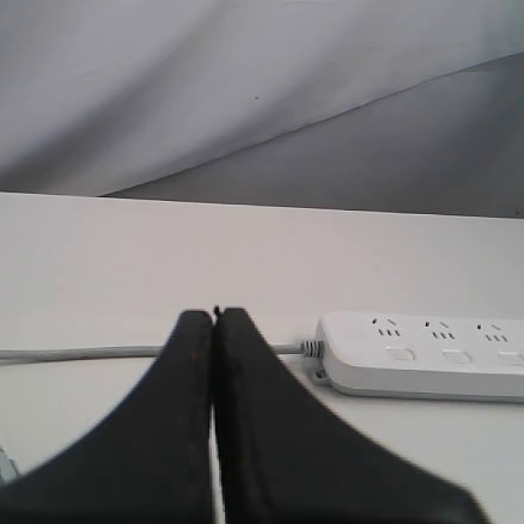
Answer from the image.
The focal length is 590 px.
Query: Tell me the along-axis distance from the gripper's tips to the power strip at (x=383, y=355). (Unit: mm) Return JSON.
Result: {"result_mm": 255}
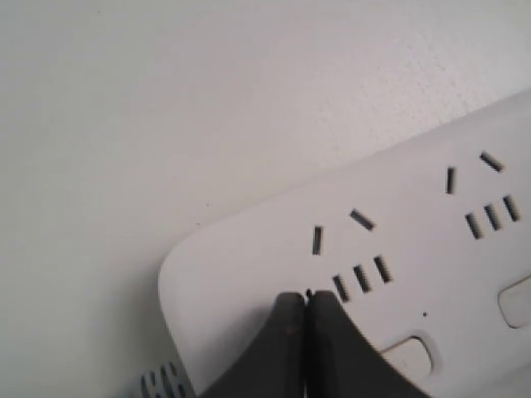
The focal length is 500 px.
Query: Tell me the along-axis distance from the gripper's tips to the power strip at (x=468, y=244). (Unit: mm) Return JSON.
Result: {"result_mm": 28}
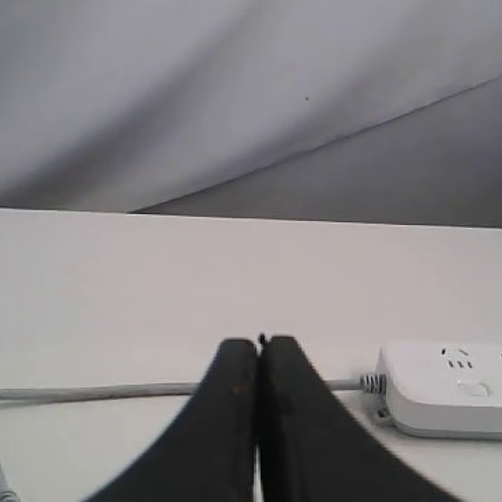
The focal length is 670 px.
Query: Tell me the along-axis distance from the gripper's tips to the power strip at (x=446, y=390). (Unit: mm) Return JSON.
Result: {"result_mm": 255}
